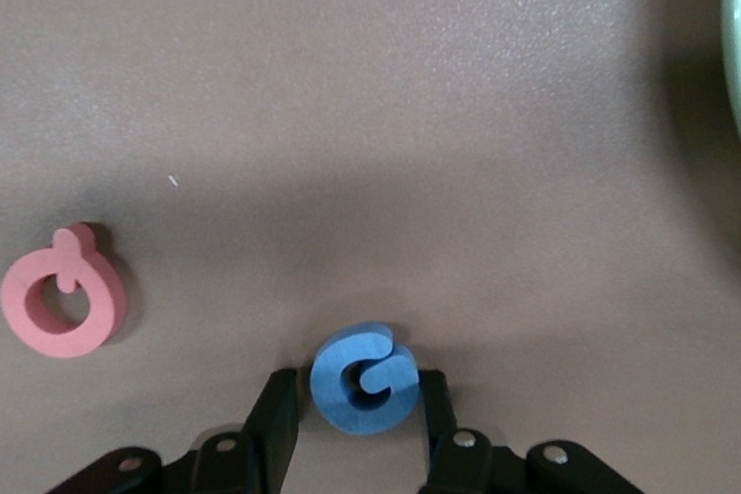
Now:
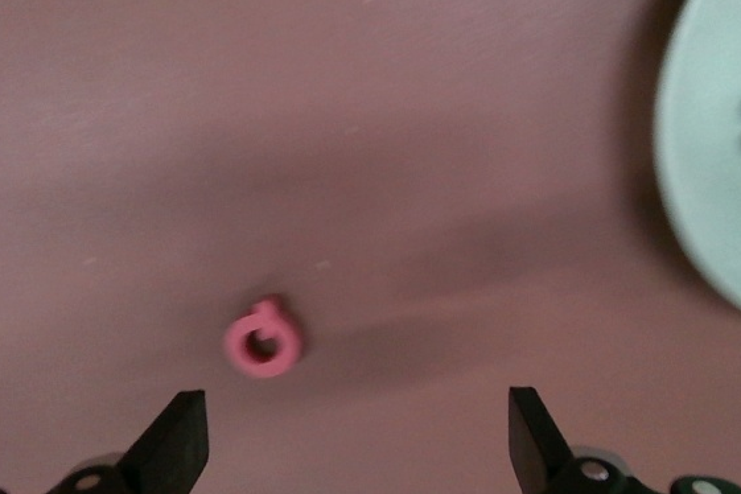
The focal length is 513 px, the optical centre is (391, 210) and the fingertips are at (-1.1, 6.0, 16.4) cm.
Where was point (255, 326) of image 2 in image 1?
[50, 269]
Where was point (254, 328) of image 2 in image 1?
[49, 272]
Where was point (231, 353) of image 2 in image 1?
[13, 306]
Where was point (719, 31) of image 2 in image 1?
out of view
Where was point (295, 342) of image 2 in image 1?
[110, 303]
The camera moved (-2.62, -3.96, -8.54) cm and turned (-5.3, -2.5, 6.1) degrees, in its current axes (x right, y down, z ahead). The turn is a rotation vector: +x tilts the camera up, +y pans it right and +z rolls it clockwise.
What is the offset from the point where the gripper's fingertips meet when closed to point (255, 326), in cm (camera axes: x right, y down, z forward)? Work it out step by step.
In image 1: (50, 269)
Lens distortion: small
Corrected for the turn = (50, 269) rotated by (5.3, 2.5, -6.1) degrees = (90, 254)
Parallax in x = 90 - 255 = -165 px
Pixels from centre = 90 - 391 = -301 px
Depth = (focal length × move right - pixels from centre × move ahead) / parallax = (513 × (-2.62) - (-301) × (-8.54)) / (-165) = (-1344.06 - 2570.54) / (-165) = -3914.6 / (-165) = 23.7 cm
Right of the camera = (x - centre x) × depth / focal length = (255 - 391) × 23.7 / 513 = -6.3 cm
Down from the camera = (y - centre y) × depth / focal length = (326 - 210) × 23.7 / 513 = 5.4 cm
From the fingertips = (right, down, depth) - fingertips = (-6.3, 5.4, 23.7) - (-1.1, 6.0, 16.4) = (-5.2, -0.6, 7.3) cm
Between the fingers? no
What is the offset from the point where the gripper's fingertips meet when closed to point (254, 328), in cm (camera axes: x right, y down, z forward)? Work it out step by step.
In image 1: (49, 272)
Lens distortion: small
Corrected for the turn = (49, 272) rotated by (5.3, 2.5, -6.1) degrees = (89, 257)
Parallax in x = 89 - 254 = -165 px
Pixels from centre = 89 - 391 = -302 px
Depth = (focal length × move right - pixels from centre × move ahead) / parallax = (513 × (-2.62) - (-302) × (-8.54)) / (-165) = (-1344.06 - 2579.08) / (-165) = -3923.14 / (-165) = 23.8 cm
Right of the camera = (x - centre x) × depth / focal length = (254 - 391) × 23.8 / 513 = -6.4 cm
Down from the camera = (y - centre y) × depth / focal length = (328 - 210) × 23.8 / 513 = 5.5 cm
From the fingertips = (right, down, depth) - fingertips = (-6.4, 5.5, 23.8) - (-1.1, 6.0, 16.4) = (-5.3, -0.5, 7.4) cm
Between the fingers? no
